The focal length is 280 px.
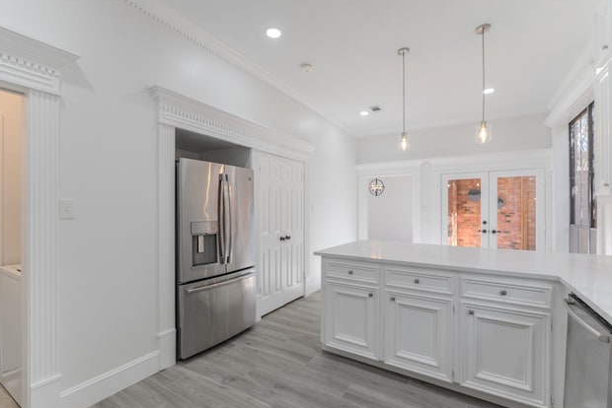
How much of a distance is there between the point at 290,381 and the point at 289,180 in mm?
2394

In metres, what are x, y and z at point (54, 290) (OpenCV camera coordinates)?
(-1.52, 0.52, 1.72)

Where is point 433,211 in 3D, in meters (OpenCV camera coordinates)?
(2.47, 0.14, 5.44)

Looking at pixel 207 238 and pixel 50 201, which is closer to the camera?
pixel 50 201

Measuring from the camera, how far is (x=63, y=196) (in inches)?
70.0

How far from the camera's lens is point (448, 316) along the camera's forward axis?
197cm

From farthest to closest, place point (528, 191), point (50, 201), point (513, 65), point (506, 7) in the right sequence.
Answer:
point (528, 191) → point (513, 65) → point (506, 7) → point (50, 201)

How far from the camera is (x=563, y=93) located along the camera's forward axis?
377 centimetres

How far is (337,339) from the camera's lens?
2.44 m

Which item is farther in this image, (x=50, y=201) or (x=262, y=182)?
(x=262, y=182)

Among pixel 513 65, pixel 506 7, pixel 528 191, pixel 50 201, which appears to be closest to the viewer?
pixel 50 201

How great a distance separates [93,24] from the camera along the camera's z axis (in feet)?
6.30

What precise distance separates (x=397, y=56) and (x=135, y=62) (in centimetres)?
248

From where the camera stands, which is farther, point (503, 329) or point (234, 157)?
point (234, 157)

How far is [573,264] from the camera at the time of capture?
1968mm

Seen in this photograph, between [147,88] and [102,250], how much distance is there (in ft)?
4.17

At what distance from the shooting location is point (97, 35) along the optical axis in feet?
6.36

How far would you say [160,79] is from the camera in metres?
2.33

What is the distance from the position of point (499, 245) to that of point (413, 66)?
3572 mm

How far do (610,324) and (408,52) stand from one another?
2.72 metres

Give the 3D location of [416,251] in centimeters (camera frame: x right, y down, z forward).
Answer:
(97, 42, 249)

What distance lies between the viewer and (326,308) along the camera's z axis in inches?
98.7

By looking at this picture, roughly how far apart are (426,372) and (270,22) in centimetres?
309
